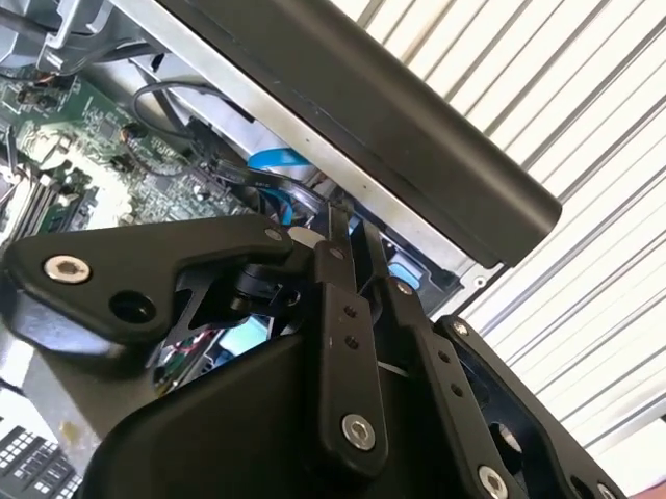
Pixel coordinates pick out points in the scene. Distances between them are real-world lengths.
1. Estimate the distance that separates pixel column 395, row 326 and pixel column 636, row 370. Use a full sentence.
Measured in 3D, the distance from pixel column 395, row 326 to pixel column 636, row 370 is 356mm.
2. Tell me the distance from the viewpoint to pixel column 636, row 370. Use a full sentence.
In this image, the depth of pixel column 636, row 370 is roughly 351mm.
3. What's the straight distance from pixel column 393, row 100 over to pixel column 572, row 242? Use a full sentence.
The direct distance between pixel column 393, row 100 and pixel column 572, row 242 works out to 242mm.
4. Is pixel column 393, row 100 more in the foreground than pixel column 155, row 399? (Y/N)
N
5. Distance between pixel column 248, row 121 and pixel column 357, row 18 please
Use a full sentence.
The Euclidean distance from pixel column 248, row 121 to pixel column 357, row 18 measures 126mm.
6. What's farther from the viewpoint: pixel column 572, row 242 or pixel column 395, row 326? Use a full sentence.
When pixel column 572, row 242 and pixel column 395, row 326 are compared by camera distance, the farther is pixel column 572, row 242.
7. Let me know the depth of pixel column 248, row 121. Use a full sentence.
From the lens, pixel column 248, row 121 is about 227mm away.
